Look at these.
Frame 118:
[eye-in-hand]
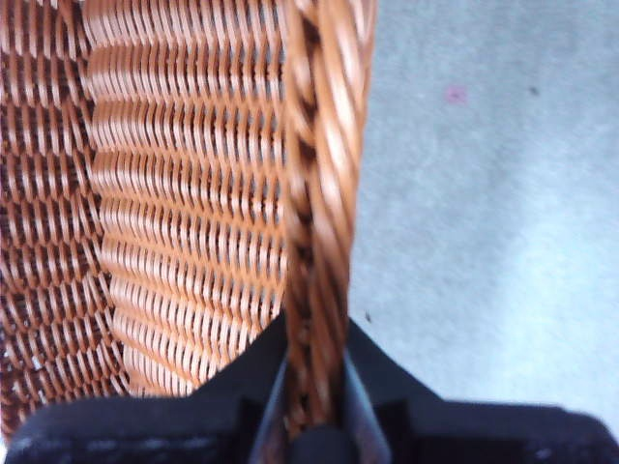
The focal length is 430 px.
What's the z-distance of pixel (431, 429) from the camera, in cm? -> Roughly 5.4 cm.
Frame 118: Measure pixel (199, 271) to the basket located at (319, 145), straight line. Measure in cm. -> Roughly 11.9 cm.
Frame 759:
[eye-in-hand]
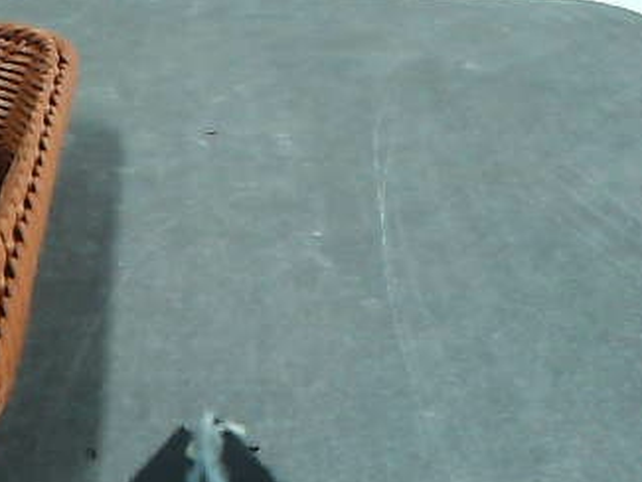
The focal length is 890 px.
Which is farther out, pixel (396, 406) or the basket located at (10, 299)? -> Pixel (396, 406).
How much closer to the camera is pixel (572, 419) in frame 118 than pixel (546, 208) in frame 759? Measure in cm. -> 40.6 cm.
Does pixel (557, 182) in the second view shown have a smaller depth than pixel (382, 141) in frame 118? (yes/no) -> No.
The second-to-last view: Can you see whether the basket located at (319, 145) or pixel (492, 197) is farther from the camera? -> Pixel (492, 197).
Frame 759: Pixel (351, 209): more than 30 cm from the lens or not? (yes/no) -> Yes.
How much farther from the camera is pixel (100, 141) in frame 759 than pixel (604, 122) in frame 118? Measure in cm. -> 25.0 cm.
